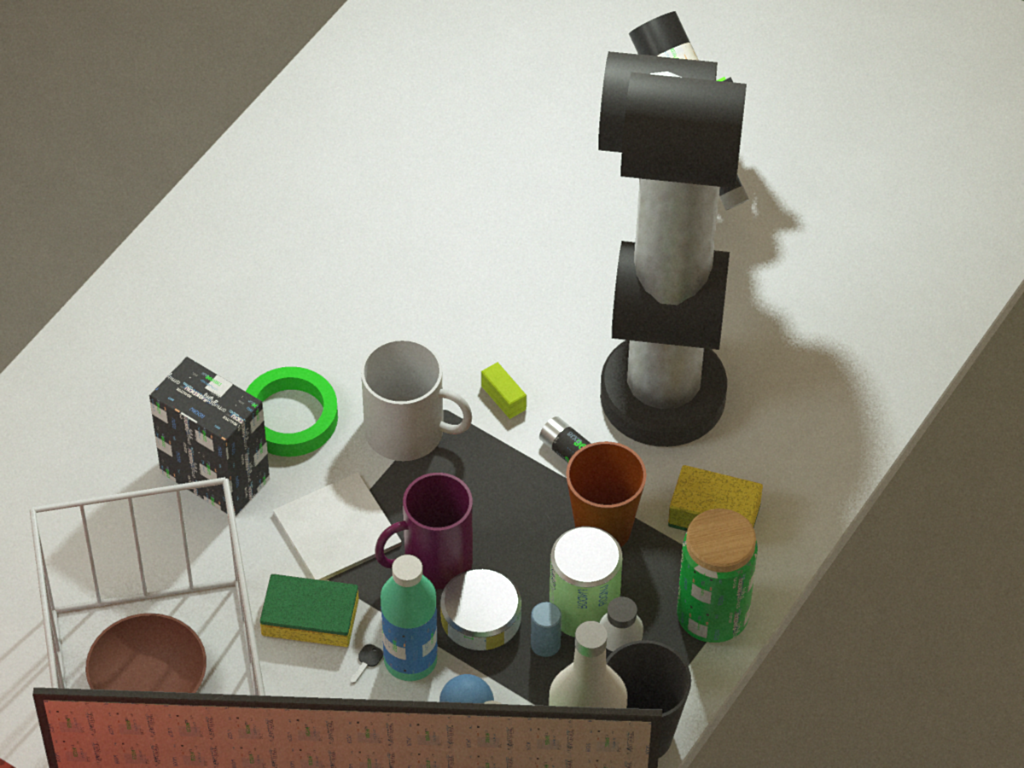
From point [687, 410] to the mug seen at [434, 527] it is 1.0 feet.
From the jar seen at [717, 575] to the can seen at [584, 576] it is 0.4 feet.
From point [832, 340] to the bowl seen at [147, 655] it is 2.8 feet.
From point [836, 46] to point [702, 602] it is 2.9 feet.
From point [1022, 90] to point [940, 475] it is 2.4 feet.
